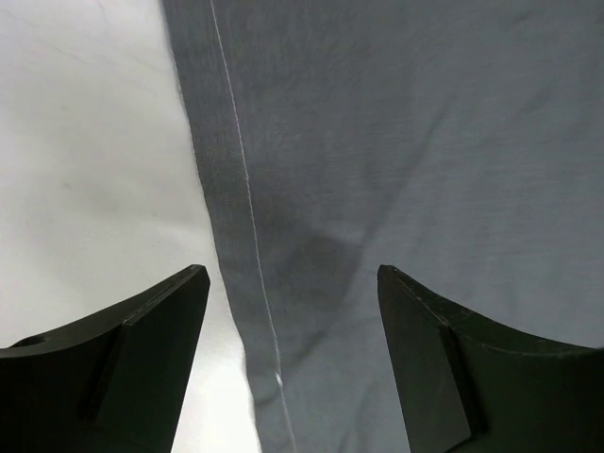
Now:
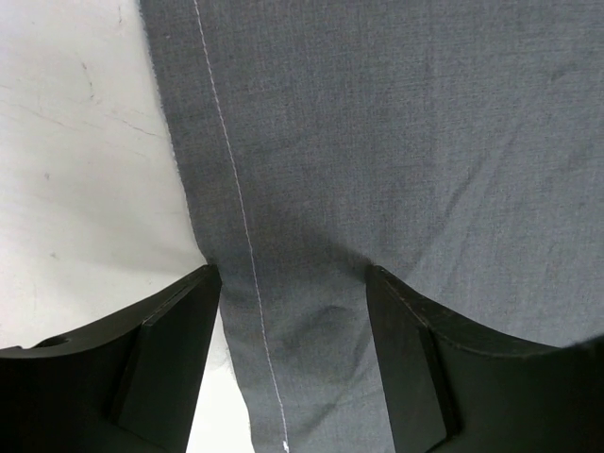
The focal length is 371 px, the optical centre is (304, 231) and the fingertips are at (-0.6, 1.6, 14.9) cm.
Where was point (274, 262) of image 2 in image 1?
[268, 194]
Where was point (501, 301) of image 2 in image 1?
[480, 237]
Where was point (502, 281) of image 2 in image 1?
[478, 215]
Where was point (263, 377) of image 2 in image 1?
[258, 307]
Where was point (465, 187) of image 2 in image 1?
[439, 122]
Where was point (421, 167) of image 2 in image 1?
[398, 101]
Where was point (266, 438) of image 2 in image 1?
[260, 370]
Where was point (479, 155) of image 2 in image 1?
[450, 92]
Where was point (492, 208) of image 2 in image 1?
[465, 143]
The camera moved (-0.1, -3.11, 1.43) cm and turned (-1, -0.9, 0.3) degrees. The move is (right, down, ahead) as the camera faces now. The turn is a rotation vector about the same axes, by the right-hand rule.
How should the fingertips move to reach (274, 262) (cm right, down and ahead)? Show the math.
Match in image 1: (268, 194)
Lens distortion: small
Corrected for the turn = (268, 194) rotated by (1, 0.9, -0.3) degrees = (274, 188)
Parallax in y = 188 − 262 = -74 px
Pixels from centre = 188 − 231 = -43 px
Depth = (focal length × move down − pixels from centre × move ahead) ÷ parallax = (371 × (-3.11) − (-43) × 1.43) ÷ (-74) = (-1153.81 − (-61.49)) ÷ (-74) = -1092.32 ÷ (-74) = 14.8 cm
Right of the camera = (x − centre x) × depth ÷ focal length = (274 − 304) × 14.8 ÷ 371 = -1.2 cm
Down from the camera = (y − centre y) × depth ÷ focal length = (262 − 231) × 14.8 ÷ 371 = 1.2 cm
Offset = (right, down, depth) − fingertips = (-1.2, 1.2, 14.8) − (-0.6, 1.6, 14.9) = (-0.6, -0.4, -0.1) cm
Between the fingers? yes
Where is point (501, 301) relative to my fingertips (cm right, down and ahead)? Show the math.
Match in image 1: (480, 237)
Lens distortion: small
Corrected for the turn = (480, 237) rotated by (1, 0.9, -0.3) degrees = (487, 230)
Parallax in y = 230 − 301 = -71 px
Pixels from centre = 230 − 231 = -1 px
Depth = (focal length × move down − pixels from centre × move ahead) ÷ parallax = (371 × (-3.11) − (-1) × 1.43) ÷ (-71) = (-1153.81 − (-1.43)) ÷ (-71) = -1152.38 ÷ (-71) = 16.2 cm
Right of the camera = (x − centre x) × depth ÷ focal length = (501 − 304) × 16.2 ÷ 371 = 8.6 cm
Down from the camera = (y − centre y) × depth ÷ focal length = (301 − 231) × 16.2 ÷ 371 = 3.1 cm
Offset = (right, down, depth) − fingertips = (8.6, 3.1, 16.2) − (-0.6, 1.6, 14.9) = (9.2, 1.5, 1.3) cm
Between the fingers? no
